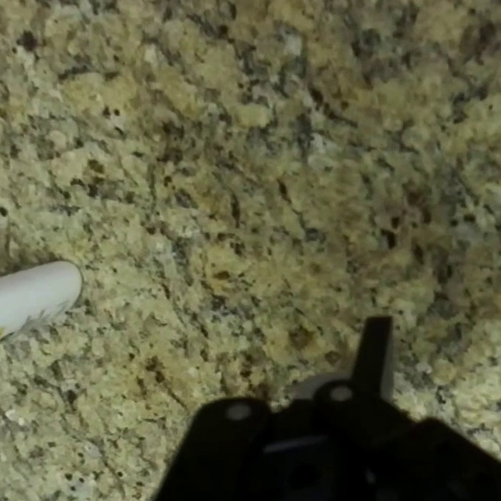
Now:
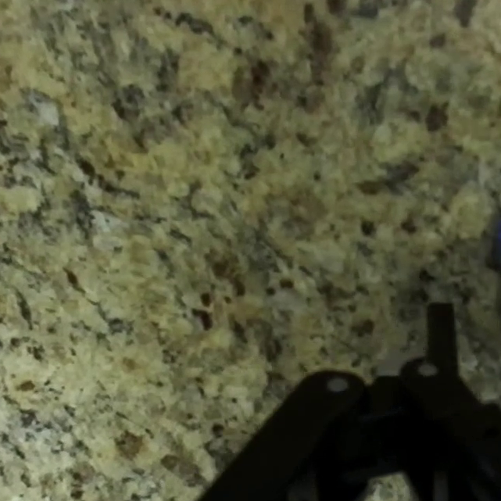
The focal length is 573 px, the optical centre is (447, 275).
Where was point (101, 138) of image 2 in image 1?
[334, 72]
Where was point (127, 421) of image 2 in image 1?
[303, 317]
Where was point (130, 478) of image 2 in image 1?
[294, 366]
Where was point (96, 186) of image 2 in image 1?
[321, 112]
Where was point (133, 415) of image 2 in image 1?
[309, 313]
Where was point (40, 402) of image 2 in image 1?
[231, 290]
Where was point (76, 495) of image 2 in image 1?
[244, 374]
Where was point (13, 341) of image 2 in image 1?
[220, 235]
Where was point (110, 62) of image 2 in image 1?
[357, 7]
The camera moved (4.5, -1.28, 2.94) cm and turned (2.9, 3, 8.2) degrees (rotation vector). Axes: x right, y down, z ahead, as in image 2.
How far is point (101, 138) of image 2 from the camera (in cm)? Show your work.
Match in image 1: (334, 72)
Lens distortion: small
Without the rotation = (334, 72) rotated by (-2.9, -3, -8.2) degrees = (279, 122)
Disparity in x = 279 - 101 = 178 px
Pixels from centre = 279 - 447 = -168 px
Depth = (focal length * move right - pixels from centre * move ahead) / disparity = (573 * 4.5 - (-168) * 2.94) / 178 = (2578.5 - (-493.92)) / 178 = 3072.42 / 178 = 17.3 cm
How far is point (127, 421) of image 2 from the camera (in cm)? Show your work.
Match in image 1: (303, 317)
Lens distortion: small
Without the rotation = (303, 317) rotated by (-2.9, -3, -8.2) degrees = (280, 370)
Disparity in x = 280 - 127 = 153 px
Pixels from centre = 280 - 447 = -167 px
Depth = (focal length * move right - pixels from centre * move ahead) / disparity = (573 * 4.5 - (-167) * 2.94) / 153 = (2578.5 - (-490.98)) / 153 = 3069.48 / 153 = 20.1 cm
